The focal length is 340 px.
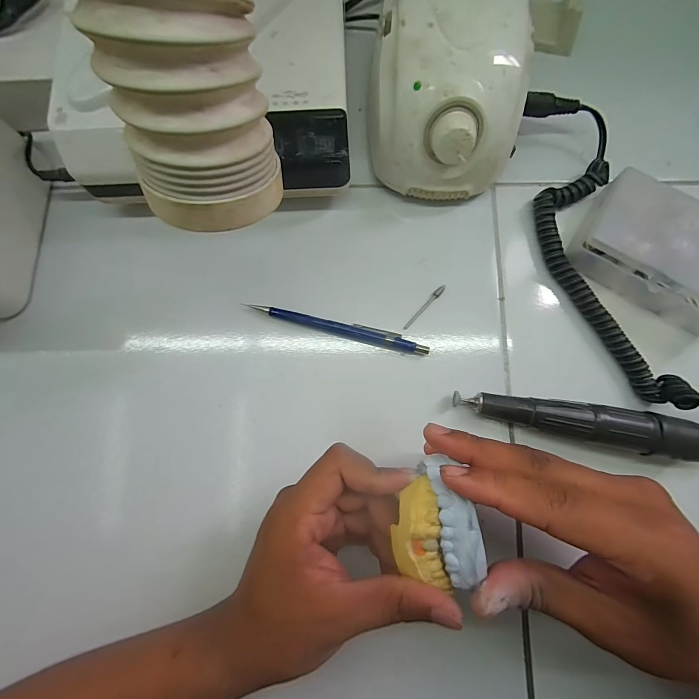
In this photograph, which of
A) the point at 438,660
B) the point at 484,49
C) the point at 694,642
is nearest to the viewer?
the point at 694,642

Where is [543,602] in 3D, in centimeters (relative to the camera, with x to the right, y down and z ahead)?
(8.6, 11.2, 15.1)

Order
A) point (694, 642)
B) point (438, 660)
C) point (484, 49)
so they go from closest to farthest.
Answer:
point (694, 642), point (484, 49), point (438, 660)

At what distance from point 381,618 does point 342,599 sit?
0.066ft

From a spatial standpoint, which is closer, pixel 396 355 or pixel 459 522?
pixel 459 522

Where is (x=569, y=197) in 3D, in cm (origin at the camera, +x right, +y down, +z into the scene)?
(16.9, -11.6, 26.2)

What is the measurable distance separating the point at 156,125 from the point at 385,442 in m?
0.214

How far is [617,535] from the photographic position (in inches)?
5.17

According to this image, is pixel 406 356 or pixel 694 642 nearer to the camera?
pixel 694 642

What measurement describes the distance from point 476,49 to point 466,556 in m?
0.282

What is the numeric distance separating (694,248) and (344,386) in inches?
10.01

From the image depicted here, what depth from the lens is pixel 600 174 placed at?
26.2 cm

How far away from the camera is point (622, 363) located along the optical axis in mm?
246

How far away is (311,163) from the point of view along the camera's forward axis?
0.229 m

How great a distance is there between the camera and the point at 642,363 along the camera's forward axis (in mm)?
239

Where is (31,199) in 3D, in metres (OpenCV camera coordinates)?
(-0.242, -0.114, 0.260)

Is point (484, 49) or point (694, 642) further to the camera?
point (484, 49)

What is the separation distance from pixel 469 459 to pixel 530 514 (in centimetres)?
3.3

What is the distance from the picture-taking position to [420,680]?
22.7 cm

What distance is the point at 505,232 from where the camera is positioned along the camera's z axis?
0.893ft

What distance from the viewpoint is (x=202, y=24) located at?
10.5cm

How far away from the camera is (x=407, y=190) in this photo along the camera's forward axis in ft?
0.857
